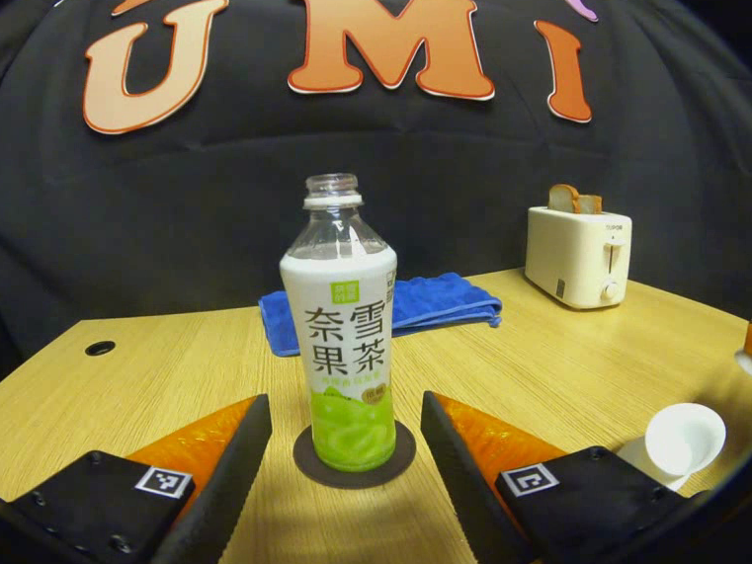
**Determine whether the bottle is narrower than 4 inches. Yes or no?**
yes

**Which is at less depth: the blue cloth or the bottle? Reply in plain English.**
Should be the bottle.

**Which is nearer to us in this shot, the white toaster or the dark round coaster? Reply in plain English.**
Should be the dark round coaster.

